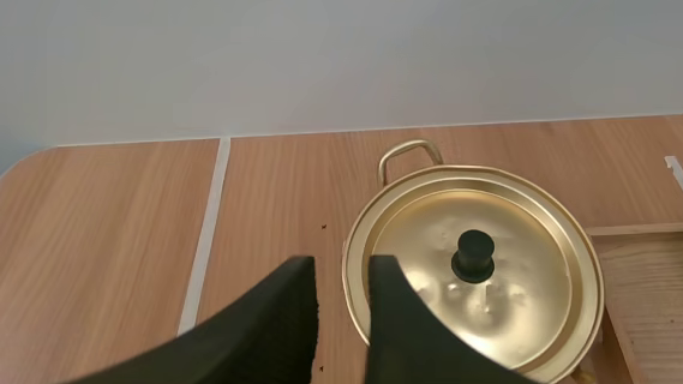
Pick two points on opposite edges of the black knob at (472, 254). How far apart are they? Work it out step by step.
Physical size ≈ 3.5 cm
Edges: (472, 229), (472, 283)
Size in the image = 283 − 229 = 54 px
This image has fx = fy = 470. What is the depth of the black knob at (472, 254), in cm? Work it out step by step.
Distance from the camera = focal length × physical size / size in the image = 470 × 3.5 / 54 = 30.5 cm
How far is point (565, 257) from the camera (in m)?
0.318
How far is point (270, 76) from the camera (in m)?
0.432
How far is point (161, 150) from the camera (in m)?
0.482
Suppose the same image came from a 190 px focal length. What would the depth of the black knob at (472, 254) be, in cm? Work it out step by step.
Distance from the camera = focal length × physical size / size in the image = 190 × 3.5 / 54 = 12.3 cm
